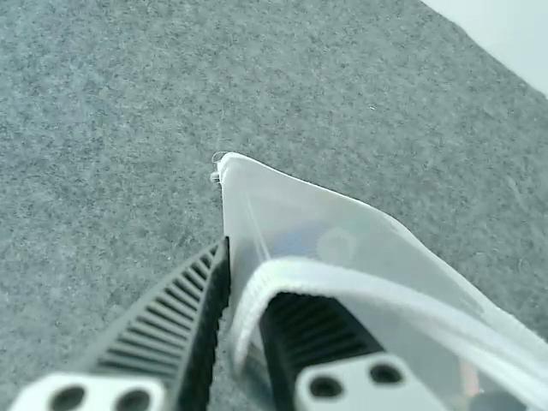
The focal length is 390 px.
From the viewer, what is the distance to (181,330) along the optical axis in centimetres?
9.2

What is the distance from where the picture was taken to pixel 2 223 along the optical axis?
0.25 meters

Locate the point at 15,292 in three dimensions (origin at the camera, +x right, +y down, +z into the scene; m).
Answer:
(-0.159, 0.051, 0.239)

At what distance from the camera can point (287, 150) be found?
0.30m

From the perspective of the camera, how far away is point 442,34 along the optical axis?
14.13 inches

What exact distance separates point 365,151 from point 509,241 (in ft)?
0.44

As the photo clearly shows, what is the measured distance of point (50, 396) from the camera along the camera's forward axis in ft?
0.22

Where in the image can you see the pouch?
[342,241]

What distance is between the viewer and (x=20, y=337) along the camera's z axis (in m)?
0.23

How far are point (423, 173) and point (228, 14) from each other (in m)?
0.21

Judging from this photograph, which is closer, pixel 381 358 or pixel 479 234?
pixel 381 358

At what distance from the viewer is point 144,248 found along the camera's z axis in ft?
0.85

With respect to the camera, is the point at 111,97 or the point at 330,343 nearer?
the point at 330,343

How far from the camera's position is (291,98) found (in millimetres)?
311

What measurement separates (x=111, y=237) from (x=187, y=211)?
0.172 feet

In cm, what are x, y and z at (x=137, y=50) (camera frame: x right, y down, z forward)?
(-10.5, -12.3, 30.0)

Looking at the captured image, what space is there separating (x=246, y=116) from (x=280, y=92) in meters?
0.04

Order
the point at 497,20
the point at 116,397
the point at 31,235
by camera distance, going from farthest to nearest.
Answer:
the point at 497,20 → the point at 31,235 → the point at 116,397
